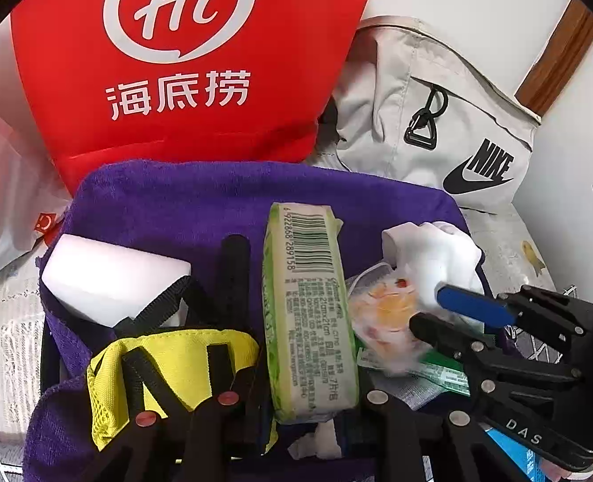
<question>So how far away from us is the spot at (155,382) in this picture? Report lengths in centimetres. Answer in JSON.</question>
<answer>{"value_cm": 10.7}</answer>
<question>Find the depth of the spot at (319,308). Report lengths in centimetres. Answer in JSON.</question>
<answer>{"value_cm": 7.9}</answer>
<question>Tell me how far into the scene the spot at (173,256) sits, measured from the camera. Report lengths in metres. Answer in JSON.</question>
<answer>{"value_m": 0.177}</answer>
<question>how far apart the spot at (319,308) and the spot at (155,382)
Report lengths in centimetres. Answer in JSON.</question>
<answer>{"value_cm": 9.4}</answer>
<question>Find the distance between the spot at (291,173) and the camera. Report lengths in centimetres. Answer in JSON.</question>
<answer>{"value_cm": 20.8}</answer>
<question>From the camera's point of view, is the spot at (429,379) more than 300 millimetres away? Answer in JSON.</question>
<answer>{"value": false}</answer>
